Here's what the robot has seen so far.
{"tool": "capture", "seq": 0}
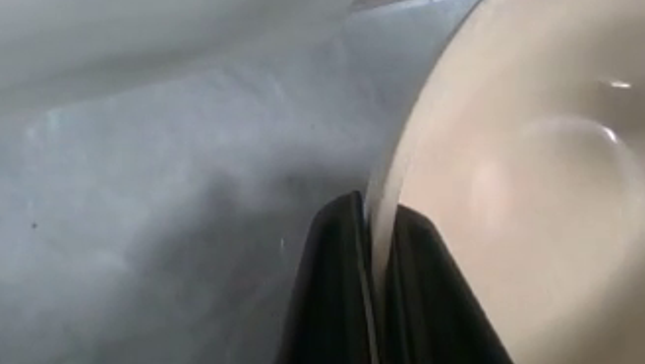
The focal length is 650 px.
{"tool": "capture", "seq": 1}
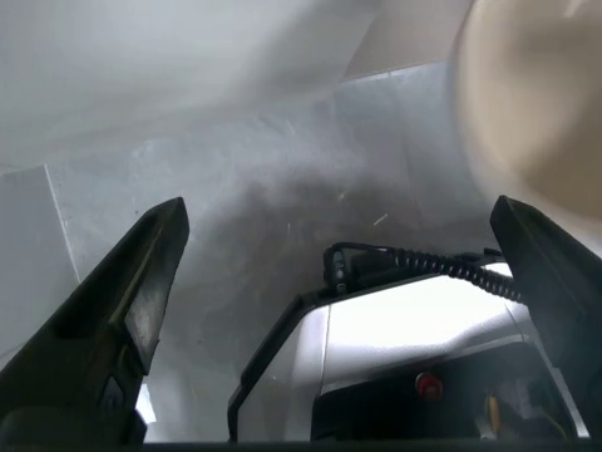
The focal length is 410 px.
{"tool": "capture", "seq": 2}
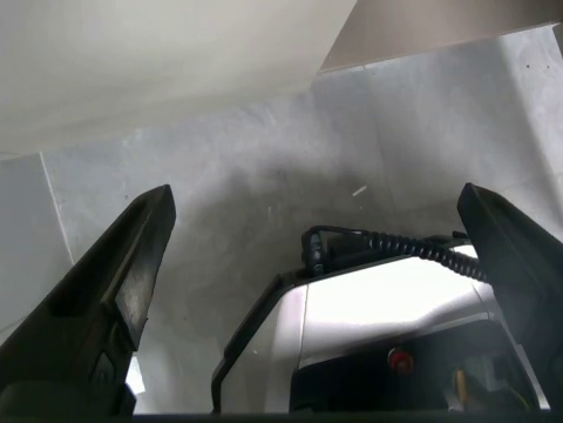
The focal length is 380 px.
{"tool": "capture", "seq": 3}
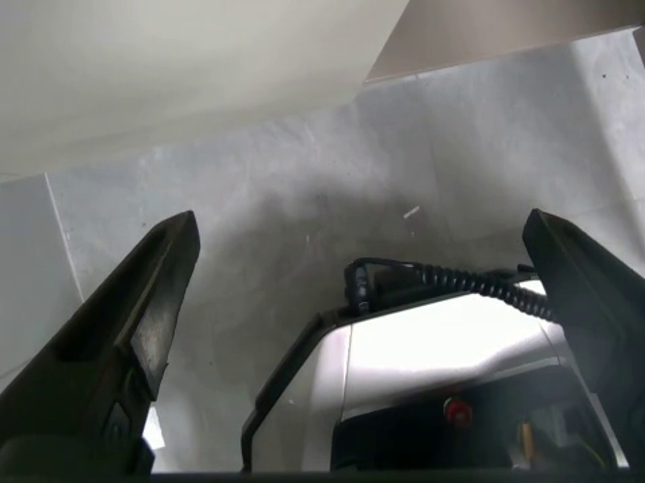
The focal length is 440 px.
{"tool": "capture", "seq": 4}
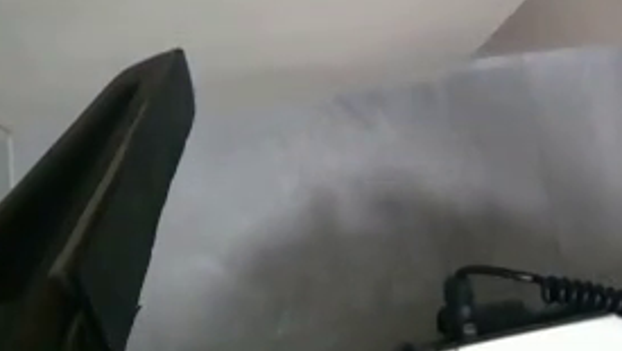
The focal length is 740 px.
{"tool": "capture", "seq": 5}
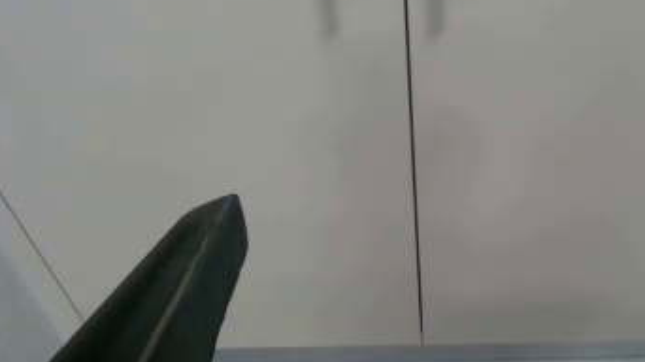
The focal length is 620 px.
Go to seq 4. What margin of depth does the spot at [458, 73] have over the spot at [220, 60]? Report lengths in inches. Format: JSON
{"answer_in": 11.2}
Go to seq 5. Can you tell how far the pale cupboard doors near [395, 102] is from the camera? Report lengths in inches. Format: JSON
{"answer_in": 20.2}
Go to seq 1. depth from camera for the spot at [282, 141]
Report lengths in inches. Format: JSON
{"answer_in": 24.9}
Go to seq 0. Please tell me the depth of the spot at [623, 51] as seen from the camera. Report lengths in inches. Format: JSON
{"answer_in": 6.2}
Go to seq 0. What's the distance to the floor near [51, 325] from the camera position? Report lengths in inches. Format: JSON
{"answer_in": 24.4}
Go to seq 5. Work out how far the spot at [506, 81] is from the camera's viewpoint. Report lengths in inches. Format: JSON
{"answer_in": 19.2}
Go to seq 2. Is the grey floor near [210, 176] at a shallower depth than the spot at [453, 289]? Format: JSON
{"answer": false}
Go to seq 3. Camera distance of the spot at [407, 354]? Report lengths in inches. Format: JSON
{"answer_in": 16.9}
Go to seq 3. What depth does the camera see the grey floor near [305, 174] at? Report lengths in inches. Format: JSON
{"answer_in": 25.0}
